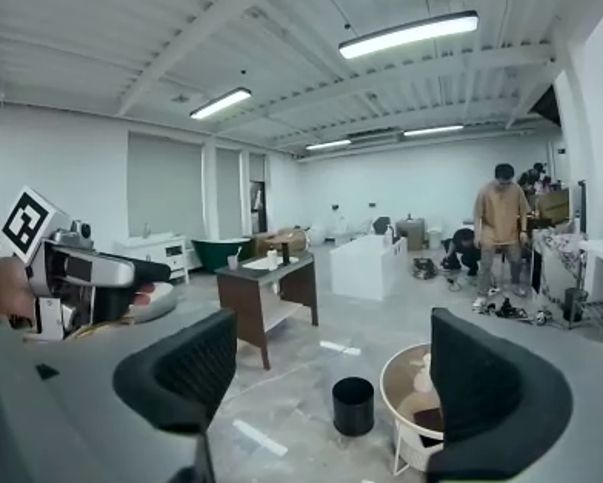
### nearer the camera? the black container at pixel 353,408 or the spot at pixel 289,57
The black container at pixel 353,408.

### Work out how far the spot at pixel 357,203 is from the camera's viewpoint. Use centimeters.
622.4 cm.

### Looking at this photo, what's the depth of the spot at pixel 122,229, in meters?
3.372 m.

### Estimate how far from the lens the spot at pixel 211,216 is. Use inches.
188.0 in.

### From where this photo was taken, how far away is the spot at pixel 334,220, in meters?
6.673 m.

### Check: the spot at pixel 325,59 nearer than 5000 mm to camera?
Yep.

